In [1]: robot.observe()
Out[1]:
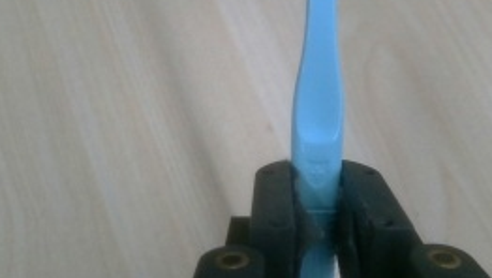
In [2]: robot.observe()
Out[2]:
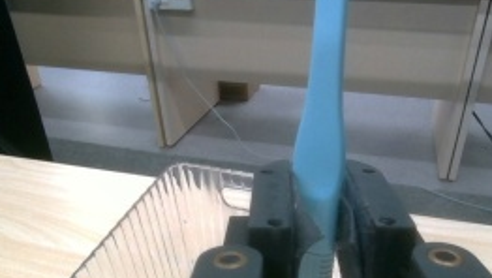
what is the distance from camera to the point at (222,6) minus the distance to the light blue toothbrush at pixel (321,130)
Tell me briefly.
About 1.392 meters further away.

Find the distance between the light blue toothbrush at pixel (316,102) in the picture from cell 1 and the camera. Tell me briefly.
Close to 0.081 meters.

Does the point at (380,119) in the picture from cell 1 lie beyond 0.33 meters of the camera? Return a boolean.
False

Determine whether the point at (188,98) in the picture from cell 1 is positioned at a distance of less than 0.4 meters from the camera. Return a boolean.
True

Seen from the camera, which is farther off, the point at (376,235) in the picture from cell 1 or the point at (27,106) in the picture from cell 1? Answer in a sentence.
The point at (27,106) in the picture from cell 1 is the farther one.

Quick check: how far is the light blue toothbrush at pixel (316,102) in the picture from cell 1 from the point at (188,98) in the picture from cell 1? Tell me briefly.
Roughly 0.123 meters.

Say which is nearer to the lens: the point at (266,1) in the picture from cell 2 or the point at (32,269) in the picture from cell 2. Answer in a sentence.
I'd say the point at (32,269) in the picture from cell 2.

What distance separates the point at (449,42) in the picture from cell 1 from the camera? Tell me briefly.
Somewhere near 0.219 meters.

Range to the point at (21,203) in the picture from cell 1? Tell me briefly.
About 0.175 meters from the camera.

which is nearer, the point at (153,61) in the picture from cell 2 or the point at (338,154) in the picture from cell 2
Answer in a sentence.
Pretty sure it's the point at (338,154) in the picture from cell 2.

